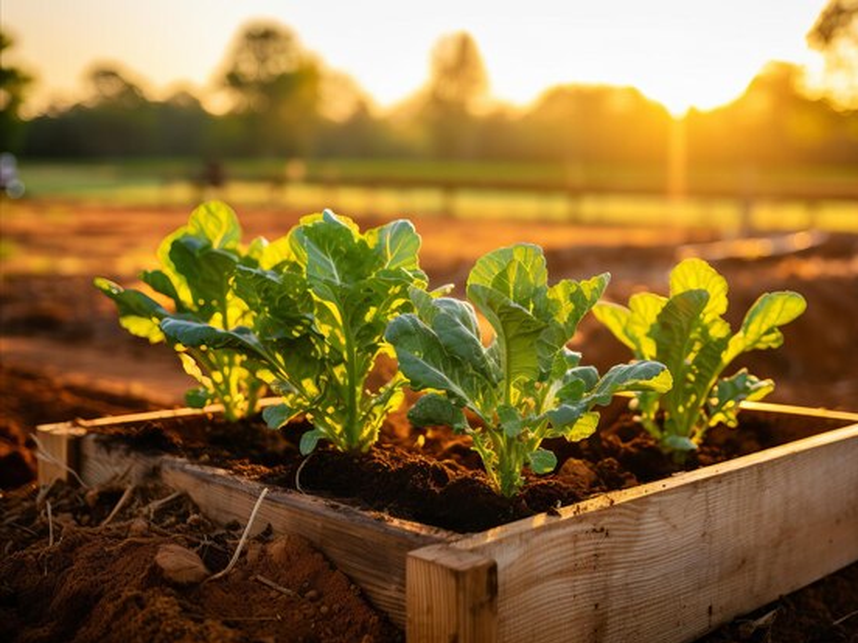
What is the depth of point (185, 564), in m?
2.252
